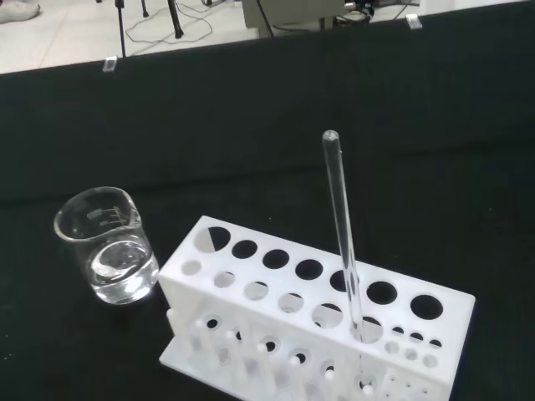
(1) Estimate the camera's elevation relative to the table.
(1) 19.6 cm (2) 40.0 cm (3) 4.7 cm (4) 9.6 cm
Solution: 2
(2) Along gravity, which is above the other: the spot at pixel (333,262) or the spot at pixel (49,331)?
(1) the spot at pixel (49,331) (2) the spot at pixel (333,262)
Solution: 2
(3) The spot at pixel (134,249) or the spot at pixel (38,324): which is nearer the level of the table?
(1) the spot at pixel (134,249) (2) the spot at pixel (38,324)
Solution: 2
